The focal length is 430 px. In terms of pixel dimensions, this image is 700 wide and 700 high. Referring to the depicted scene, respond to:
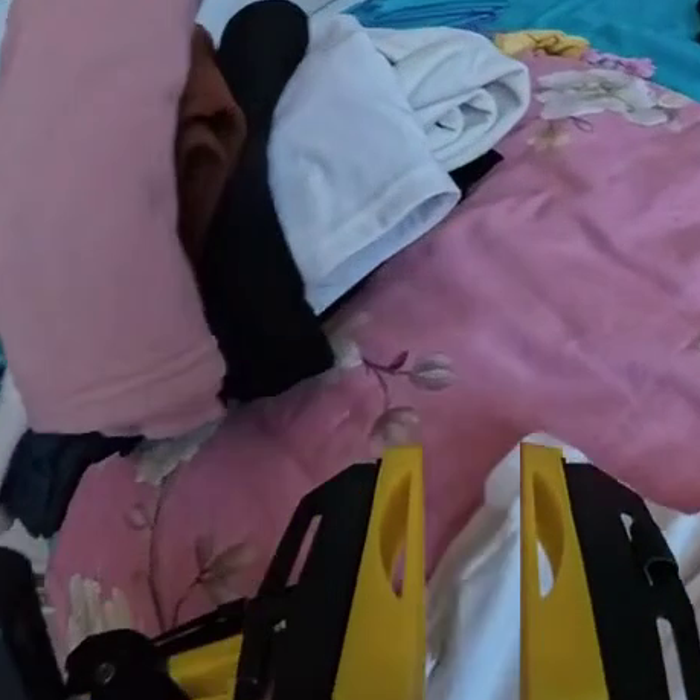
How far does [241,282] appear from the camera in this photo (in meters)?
0.240

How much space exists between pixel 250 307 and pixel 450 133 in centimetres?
17.9

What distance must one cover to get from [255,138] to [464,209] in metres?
0.146

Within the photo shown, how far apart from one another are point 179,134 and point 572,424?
240 mm

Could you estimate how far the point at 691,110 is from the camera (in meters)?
0.250

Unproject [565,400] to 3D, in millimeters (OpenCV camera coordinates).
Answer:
(107, 23, 195)

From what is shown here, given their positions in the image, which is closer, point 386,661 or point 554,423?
point 386,661

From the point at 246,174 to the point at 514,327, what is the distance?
0.570 feet

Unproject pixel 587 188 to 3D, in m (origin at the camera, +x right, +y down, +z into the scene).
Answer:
(0.146, -0.114, 0.246)

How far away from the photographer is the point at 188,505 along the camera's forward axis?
0.304 metres

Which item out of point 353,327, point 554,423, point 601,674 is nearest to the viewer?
point 601,674

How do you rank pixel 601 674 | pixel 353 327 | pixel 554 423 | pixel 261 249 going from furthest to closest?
pixel 353 327 > pixel 261 249 > pixel 554 423 > pixel 601 674

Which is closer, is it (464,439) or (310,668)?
(310,668)

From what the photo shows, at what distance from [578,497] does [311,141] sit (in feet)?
0.775

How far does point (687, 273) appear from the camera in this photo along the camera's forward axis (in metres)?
0.186

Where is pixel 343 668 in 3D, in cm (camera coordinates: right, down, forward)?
(-0.4, 5.0, 5.7)

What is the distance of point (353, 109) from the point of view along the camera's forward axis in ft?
0.766

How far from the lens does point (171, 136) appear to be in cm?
18.8

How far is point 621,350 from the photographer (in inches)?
7.46

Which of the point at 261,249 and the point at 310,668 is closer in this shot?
the point at 310,668

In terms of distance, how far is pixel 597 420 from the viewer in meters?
0.182

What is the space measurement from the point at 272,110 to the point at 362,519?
0.851 ft

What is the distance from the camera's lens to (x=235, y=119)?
221mm
